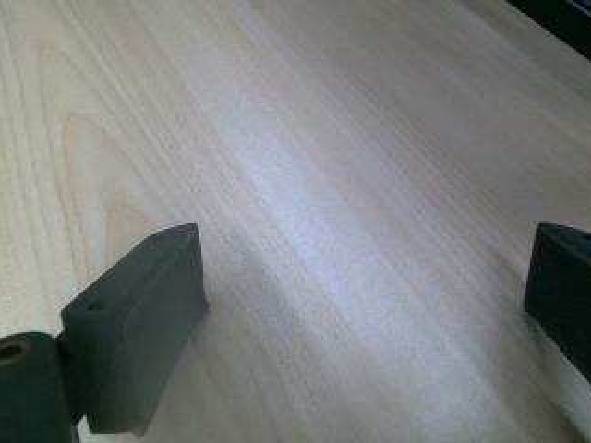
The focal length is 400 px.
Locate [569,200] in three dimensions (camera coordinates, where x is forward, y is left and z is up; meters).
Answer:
(0.108, -0.078, 0.006)

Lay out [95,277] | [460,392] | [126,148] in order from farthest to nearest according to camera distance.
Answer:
[126,148] > [95,277] > [460,392]

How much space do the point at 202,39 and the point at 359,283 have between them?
4.34 inches

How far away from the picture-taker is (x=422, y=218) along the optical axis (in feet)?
0.36

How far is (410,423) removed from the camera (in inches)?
3.39

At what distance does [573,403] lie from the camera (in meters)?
0.08

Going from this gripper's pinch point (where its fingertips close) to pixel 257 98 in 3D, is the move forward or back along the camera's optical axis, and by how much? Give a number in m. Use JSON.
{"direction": "forward", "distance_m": 0.025}

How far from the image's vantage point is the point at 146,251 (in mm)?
76

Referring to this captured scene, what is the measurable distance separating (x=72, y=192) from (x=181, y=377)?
2.61 inches

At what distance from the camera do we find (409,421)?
8.6 cm

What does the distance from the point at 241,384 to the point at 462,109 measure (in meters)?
0.11

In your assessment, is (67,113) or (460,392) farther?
(67,113)

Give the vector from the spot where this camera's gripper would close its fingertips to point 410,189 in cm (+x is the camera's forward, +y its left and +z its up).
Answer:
(0.3, -1.6, 1.6)

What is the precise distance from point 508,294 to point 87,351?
92 mm

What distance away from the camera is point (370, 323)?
98 mm

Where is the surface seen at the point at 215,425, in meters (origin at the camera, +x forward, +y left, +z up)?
(0.090, 0.018, -0.045)

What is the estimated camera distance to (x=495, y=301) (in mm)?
97

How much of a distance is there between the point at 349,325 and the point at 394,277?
0.056 feet

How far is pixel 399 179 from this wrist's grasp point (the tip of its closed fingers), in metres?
0.02

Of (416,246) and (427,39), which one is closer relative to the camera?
(416,246)

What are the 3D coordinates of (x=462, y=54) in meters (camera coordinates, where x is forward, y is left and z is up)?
(0.139, -0.060, 0.060)

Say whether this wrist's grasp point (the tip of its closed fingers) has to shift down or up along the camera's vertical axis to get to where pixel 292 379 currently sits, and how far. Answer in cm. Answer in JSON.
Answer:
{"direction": "down", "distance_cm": 3.0}

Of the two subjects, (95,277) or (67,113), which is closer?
(95,277)

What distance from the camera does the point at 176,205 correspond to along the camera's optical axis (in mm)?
119

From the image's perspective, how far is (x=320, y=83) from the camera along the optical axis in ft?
0.45

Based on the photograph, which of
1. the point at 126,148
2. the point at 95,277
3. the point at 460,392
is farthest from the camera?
the point at 126,148

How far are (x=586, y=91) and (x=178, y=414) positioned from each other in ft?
0.51
